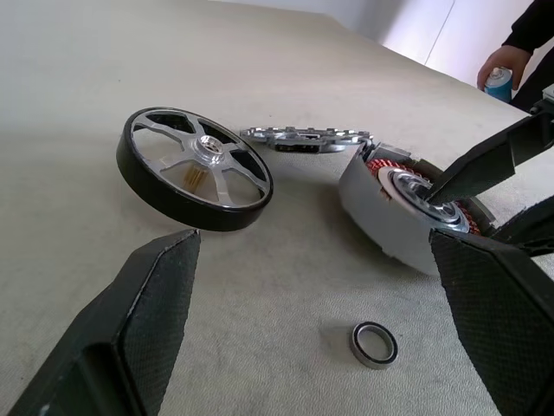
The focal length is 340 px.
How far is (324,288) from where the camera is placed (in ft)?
0.546

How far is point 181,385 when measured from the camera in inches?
4.67

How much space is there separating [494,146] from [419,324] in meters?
0.101

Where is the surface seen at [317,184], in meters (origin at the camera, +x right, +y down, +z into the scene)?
(0.030, -0.017, 0.236)

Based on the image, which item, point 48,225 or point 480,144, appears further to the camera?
point 480,144

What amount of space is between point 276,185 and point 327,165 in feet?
0.179

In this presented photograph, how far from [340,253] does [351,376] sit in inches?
2.69

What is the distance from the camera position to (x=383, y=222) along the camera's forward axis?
0.599 ft

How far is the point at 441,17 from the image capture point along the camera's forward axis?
3.613 feet

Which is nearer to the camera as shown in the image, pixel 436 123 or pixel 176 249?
pixel 176 249

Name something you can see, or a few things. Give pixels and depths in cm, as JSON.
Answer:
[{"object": "rotor", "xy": [195, 168], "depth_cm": 18.7}, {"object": "lid", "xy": [307, 139], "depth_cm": 22.9}, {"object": "housing", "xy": [380, 216], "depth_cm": 18.4}]

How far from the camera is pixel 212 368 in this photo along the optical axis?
12.5 cm

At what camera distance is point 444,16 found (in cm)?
109.9

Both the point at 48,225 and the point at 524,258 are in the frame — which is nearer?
the point at 524,258

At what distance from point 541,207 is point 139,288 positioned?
0.169 m

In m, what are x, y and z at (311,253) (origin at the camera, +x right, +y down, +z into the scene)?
(0.020, 0.024, 0.183)

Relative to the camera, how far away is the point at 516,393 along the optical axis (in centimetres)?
6.5

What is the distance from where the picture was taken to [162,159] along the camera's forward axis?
0.551 ft
